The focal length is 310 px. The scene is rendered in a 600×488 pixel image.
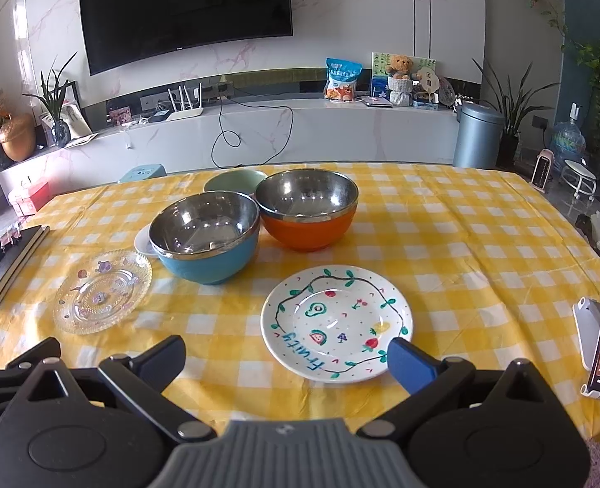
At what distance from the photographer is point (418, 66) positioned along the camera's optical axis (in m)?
1.533

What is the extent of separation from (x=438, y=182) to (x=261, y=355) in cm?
47.3

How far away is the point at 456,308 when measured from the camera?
0.315m

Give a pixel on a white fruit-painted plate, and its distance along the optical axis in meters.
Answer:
(336,323), 0.298 meters

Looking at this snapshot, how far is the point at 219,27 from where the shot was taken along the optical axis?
1340 millimetres

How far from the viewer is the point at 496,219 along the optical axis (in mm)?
459

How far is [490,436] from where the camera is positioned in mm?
46

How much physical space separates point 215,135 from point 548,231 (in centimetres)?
152.9

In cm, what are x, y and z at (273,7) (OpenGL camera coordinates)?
(-12.1, 123.7, -128.6)

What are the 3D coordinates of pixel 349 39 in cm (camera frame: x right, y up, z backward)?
(28.8, 115.4, -148.2)

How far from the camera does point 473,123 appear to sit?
1.345 meters

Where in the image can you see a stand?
(588, 332)

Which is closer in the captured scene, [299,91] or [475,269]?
[475,269]

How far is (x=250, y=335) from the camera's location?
0.976 ft

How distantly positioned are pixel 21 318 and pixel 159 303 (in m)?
0.239

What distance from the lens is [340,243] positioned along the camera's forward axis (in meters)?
0.412

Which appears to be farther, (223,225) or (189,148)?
(189,148)

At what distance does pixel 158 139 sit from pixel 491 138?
5.818 feet
